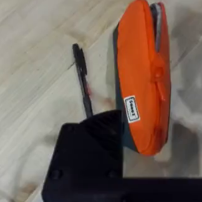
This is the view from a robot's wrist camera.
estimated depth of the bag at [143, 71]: 29.4 centimetres
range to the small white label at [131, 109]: 32.0 centimetres
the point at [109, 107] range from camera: 36.7 centimetres
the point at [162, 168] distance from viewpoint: 34.6 centimetres
